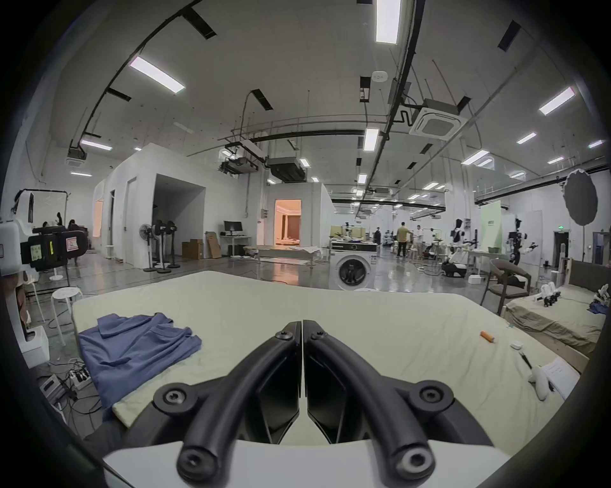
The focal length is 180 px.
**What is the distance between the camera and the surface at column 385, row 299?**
956 millimetres

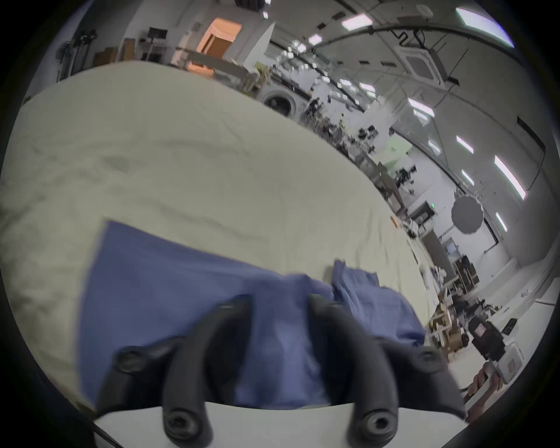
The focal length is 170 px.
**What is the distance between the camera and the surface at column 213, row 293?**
93 millimetres

